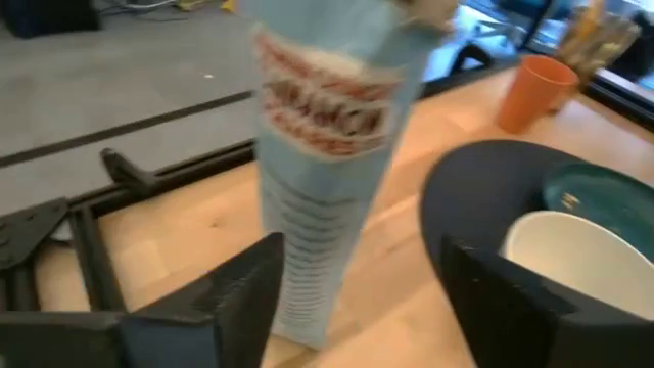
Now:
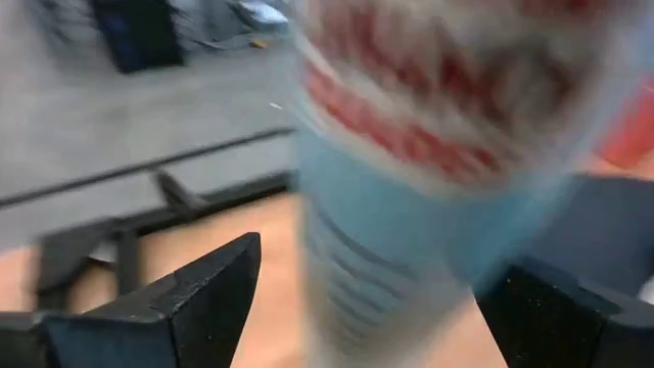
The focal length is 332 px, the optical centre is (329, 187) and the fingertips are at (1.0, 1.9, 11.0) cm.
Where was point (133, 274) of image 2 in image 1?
[100, 251]
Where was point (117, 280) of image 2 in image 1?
[82, 257]
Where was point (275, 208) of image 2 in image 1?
[228, 179]
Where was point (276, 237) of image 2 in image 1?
[231, 203]
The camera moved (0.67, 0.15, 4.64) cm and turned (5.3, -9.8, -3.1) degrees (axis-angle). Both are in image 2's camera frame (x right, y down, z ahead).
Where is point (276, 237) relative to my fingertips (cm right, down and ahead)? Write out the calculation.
Same point in image 1: (231, 203)
Lens distortion: small
With the camera's turn undone = (231, 203) rotated by (-5.3, 9.8, 3.1) degrees = (288, 229)
Shift in x = 288 - 276 = 12 px
Pixels from centre = 288 - 329 = -41 px
Depth = (focal length * move right - pixels from centre * move ahead) / shift = (332 * 0.67 - (-41) * 4.64) / 12 = (222.44 - (-190.24)) / 12 = 412.68 / 12 = 34.4 cm
Right of the camera = (x - centre x) * depth / focal length = (276 - 329) * 34.4 / 332 = -5.5 cm
Down from the camera = (y - centre y) * depth / focal length = (237 - 187) * 34.4 / 332 = 5.2 cm
Offset = (right, down, depth) - fingertips = (-5.5, 5.2, 34.4) - (1.0, 1.9, 11.0) = (-6.5, 3.3, 23.4) cm
Between the fingers? no
